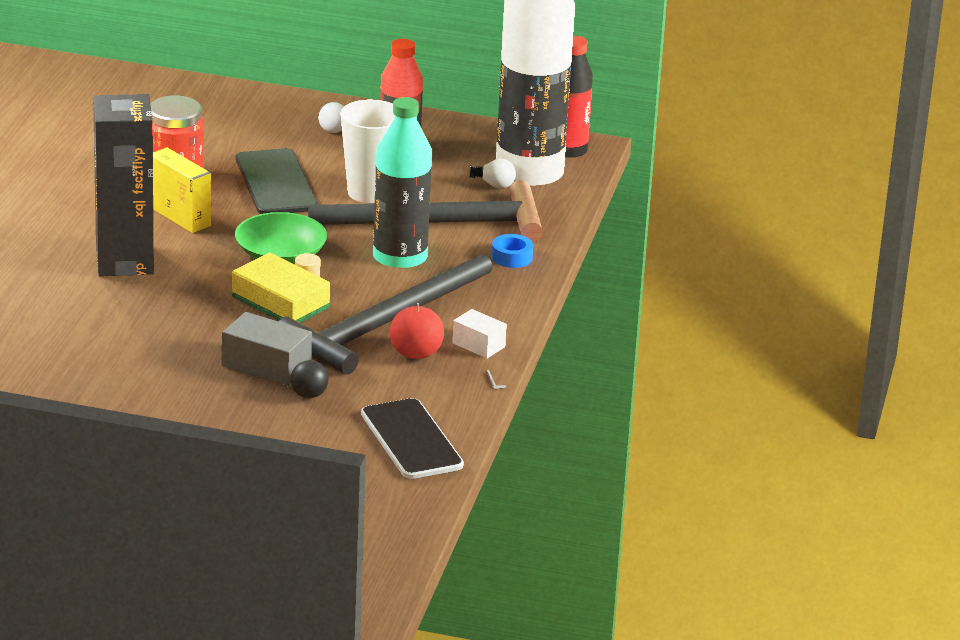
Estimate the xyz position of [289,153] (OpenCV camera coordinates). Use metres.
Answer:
(-0.243, -0.213, 4.040)

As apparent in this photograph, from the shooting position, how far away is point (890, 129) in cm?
626.9

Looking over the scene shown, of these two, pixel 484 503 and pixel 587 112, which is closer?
pixel 587 112

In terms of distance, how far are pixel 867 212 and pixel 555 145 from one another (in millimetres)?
2071

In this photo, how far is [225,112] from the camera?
4148 mm

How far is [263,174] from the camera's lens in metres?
3.989

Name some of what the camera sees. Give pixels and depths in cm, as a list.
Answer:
- box (181, 190): 385.4 cm
- ball (331, 117): 408.7 cm

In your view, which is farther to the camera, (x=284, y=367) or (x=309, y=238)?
(x=309, y=238)

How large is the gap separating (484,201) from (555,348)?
0.583 meters

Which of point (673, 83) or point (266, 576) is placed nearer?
point (266, 576)

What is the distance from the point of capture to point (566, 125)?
13.150 ft

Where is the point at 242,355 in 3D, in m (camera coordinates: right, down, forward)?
(-0.269, 0.040, 3.584)

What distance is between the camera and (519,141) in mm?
3985

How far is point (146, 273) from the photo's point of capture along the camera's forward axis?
12.382ft

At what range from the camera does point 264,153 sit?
158.94 inches

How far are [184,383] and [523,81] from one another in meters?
0.651

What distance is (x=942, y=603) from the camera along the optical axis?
16.042 feet

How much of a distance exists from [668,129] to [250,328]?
8.975 feet
